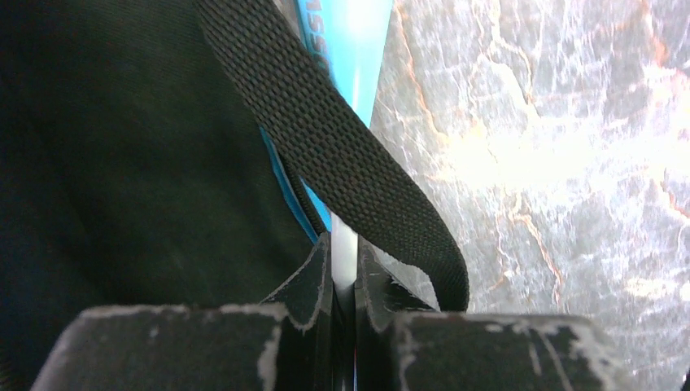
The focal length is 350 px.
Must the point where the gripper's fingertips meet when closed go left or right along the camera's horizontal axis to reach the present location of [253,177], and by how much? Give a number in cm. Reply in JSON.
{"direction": "left", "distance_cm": 4.5}

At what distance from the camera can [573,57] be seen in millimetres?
151

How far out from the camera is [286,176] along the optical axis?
0.545ft

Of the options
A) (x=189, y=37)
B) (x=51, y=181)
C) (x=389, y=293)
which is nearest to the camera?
(x=389, y=293)

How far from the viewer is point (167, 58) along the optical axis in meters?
0.157

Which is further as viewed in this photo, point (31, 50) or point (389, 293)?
point (31, 50)

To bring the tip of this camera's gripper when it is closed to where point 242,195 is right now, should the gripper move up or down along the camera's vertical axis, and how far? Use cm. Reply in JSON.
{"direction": "up", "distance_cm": 1.9}

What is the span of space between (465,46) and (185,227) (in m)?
0.161

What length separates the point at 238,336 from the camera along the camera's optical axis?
3.2 cm

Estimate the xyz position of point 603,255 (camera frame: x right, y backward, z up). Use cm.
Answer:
(13.1, -18.1, -3.0)

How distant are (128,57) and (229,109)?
0.167 ft

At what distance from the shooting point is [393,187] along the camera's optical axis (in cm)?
9.5

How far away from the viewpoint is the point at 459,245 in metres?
0.186

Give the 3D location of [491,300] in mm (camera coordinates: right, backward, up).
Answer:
(79, -196, -58)

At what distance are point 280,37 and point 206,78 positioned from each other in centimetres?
9.8

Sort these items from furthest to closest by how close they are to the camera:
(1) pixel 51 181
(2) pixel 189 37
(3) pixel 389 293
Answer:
1. (1) pixel 51 181
2. (2) pixel 189 37
3. (3) pixel 389 293

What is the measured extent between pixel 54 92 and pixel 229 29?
0.461ft

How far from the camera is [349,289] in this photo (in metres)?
0.091

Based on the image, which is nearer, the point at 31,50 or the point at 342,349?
the point at 342,349

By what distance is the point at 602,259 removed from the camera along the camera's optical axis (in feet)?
0.597

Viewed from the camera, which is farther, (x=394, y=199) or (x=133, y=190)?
(x=133, y=190)

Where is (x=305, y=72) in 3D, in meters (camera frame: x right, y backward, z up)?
(-0.010, -0.078, 0.028)

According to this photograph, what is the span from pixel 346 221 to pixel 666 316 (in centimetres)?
20.4

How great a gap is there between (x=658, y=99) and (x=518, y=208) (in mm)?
74

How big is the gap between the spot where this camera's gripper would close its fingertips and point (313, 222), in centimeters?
2.7

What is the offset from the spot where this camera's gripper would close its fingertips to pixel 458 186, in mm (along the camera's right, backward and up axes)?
(56, -26, 24)

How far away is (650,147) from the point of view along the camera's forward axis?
0.161 metres
